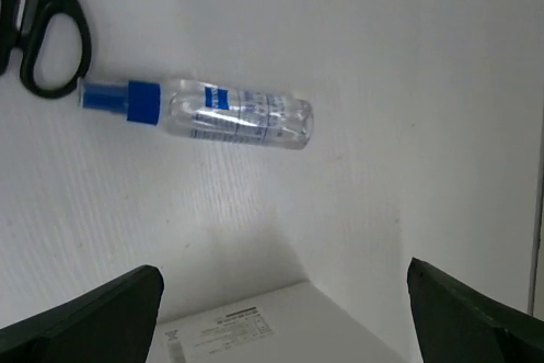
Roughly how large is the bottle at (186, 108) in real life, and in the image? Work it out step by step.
Real span ~ 12.8 cm
Edge pixels: (80, 90), (310, 129)
Apparent span = sqrt((310 - 80)**2 + (129 - 90)**2) = 233 px
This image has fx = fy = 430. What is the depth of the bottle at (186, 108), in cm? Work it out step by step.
Distance from the camera = focal length * real span / apparent span = 430 * 12.8 / 233 = 23.6 cm
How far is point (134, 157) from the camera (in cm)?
25.5
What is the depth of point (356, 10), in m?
0.28
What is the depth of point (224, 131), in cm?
24.3
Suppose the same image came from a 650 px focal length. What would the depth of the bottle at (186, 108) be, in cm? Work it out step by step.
Distance from the camera = focal length * real span / apparent span = 650 * 12.8 / 233 = 35.7 cm
